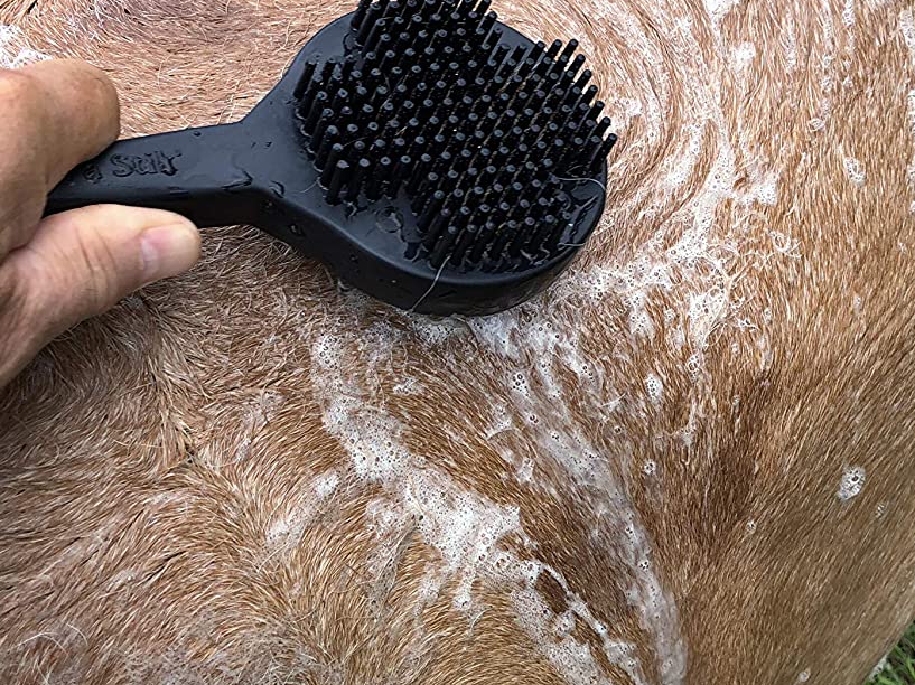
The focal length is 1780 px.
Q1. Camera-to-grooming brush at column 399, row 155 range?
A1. Approx. 52 centimetres

